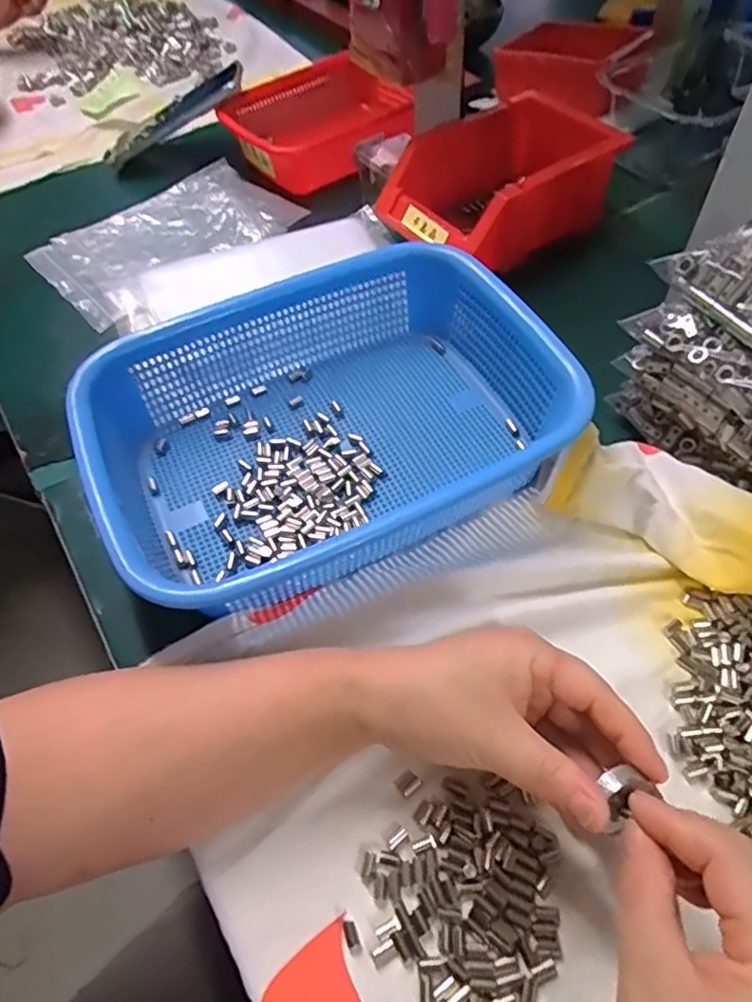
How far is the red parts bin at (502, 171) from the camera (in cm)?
53.8
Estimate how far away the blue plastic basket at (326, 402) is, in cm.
39.5
